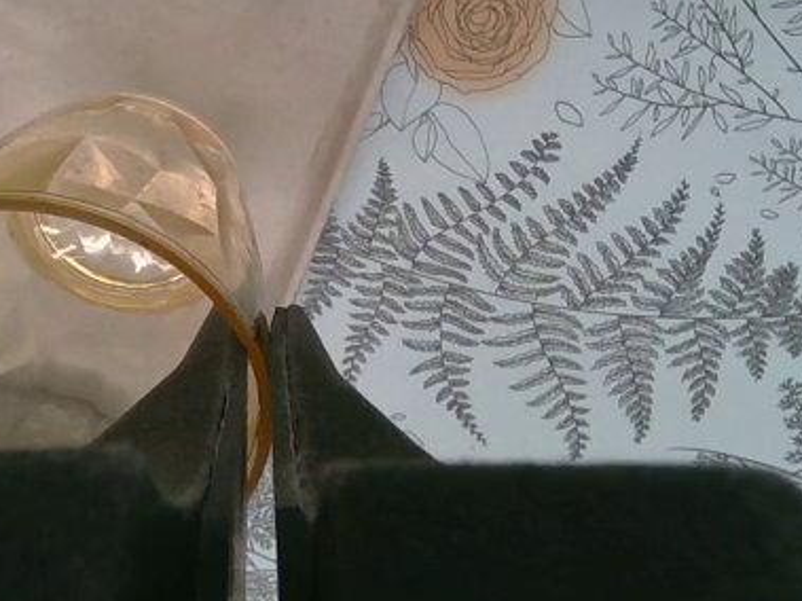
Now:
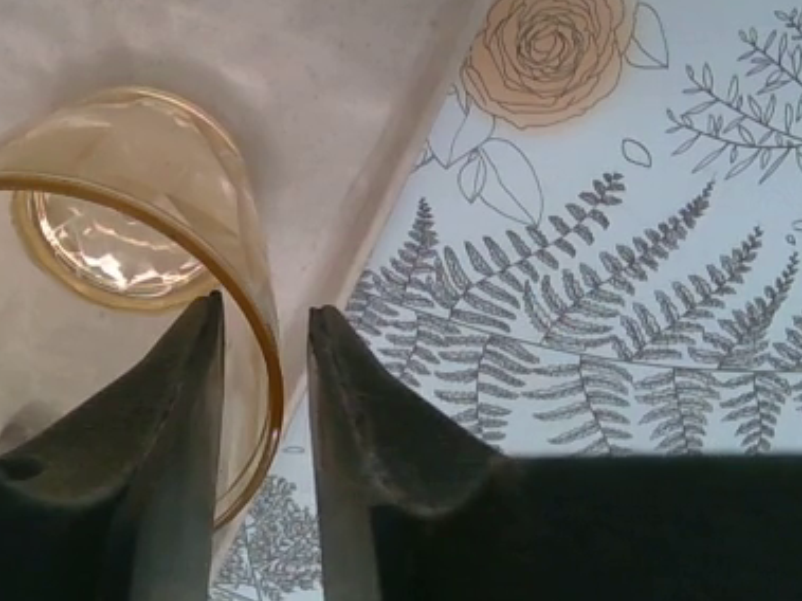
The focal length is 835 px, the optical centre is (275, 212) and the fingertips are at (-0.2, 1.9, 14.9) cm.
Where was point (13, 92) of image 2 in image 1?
[24, 67]
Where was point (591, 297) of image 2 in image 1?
[538, 248]
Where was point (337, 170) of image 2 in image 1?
[302, 134]
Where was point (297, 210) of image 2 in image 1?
[270, 168]
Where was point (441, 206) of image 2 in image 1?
[398, 165]
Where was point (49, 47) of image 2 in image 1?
[54, 29]
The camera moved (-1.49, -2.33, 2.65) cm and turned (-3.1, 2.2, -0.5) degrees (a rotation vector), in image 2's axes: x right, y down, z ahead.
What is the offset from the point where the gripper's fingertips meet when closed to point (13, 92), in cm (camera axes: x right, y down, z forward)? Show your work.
Same point in image 1: (24, 67)
Lens distortion: small
Without the rotation = (24, 67) rotated by (3.1, -2.2, 0.5) degrees = (-13, 15)
Disparity in y = 15 - 92 = -77 px
Pixels from centre = 15 - 212 = -197 px
Depth = (focal length * move down - pixels from centre * move ahead) / disparity = (835 * (-2.33) - (-197) * 2.65) / (-77) = (-1945.55 - (-522.05)) / (-77) = -1423.5 / (-77) = 18.5 cm
Right of the camera = (x - centre x) * depth / focal length = (13 - 275) * 18.5 / 835 = -5.8 cm
Down from the camera = (y - centre y) * depth / focal length = (92 - 212) * 18.5 / 835 = -2.7 cm
Offset = (right, down, depth) - fingertips = (-5.8, -2.7, 18.5) - (-0.2, 1.9, 14.9) = (-5.6, -4.6, 3.6) cm
Between the fingers? no
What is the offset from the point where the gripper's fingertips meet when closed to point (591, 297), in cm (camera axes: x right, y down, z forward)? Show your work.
Same point in image 1: (538, 248)
Lens distortion: small
Without the rotation = (538, 248) rotated by (3.1, -2.2, 0.5) degrees = (503, 205)
Disparity in y = 205 - 297 = -92 px
Pixels from centre = 205 - 212 = -7 px
Depth = (focal length * move down - pixels from centre * move ahead) / disparity = (835 * (-2.33) - (-7) * 2.65) / (-92) = (-1945.55 - (-18.55)) / (-92) = -1927 / (-92) = 20.9 cm
Right of the camera = (x - centre x) * depth / focal length = (591 - 275) * 20.9 / 835 = 7.9 cm
Down from the camera = (y - centre y) * depth / focal length = (297 - 212) * 20.9 / 835 = 2.1 cm
Offset = (right, down, depth) - fingertips = (7.9, 2.1, 20.9) - (-0.2, 1.9, 14.9) = (8.1, 0.2, 6.0) cm
Between the fingers? no
